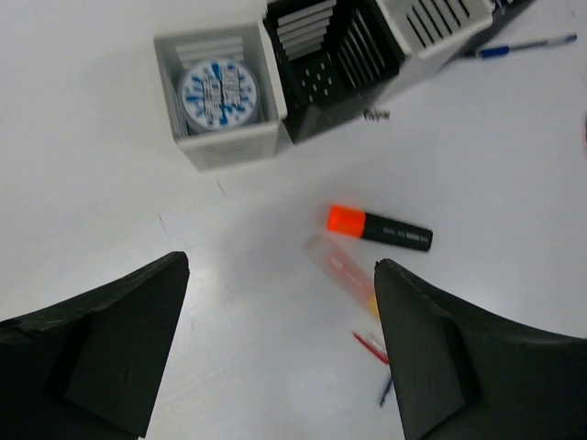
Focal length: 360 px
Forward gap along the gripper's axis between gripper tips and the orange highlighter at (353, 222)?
I'd say 13.5 centimeters.
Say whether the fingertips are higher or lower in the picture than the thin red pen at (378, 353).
In the picture, the fingertips appear higher than the thin red pen at (378, 353).
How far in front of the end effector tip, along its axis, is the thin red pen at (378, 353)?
4.3 centimeters in the pointing direction.
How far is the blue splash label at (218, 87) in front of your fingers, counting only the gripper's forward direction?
Roughly 18.1 centimeters.
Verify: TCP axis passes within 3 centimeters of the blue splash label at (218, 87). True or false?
False
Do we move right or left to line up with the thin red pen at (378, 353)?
I'd say right.
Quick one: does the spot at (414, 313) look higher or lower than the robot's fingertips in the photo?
The spot at (414, 313) is lower in the photo.
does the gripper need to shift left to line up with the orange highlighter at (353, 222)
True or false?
False
